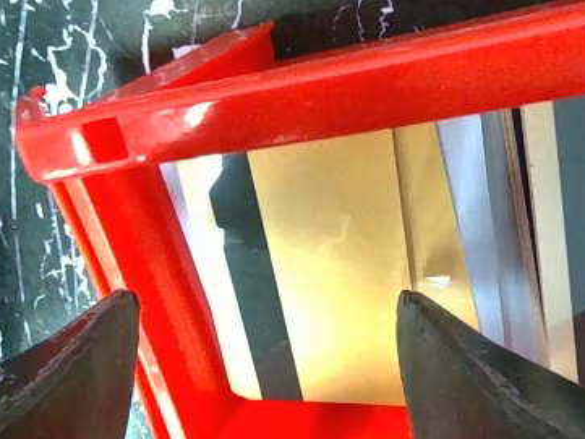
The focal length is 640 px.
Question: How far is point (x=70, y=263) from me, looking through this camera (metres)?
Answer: 0.217 m, roughly.

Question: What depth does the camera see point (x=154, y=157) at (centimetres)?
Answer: Close to 10.0 cm.

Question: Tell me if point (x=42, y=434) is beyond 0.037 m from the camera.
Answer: Yes.

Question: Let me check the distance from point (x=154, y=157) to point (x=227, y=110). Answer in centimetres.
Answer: 1.6 cm or so.

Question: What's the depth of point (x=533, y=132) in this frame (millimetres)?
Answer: Estimated at 131 mm.

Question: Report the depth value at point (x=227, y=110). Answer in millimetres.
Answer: 92 mm, roughly.

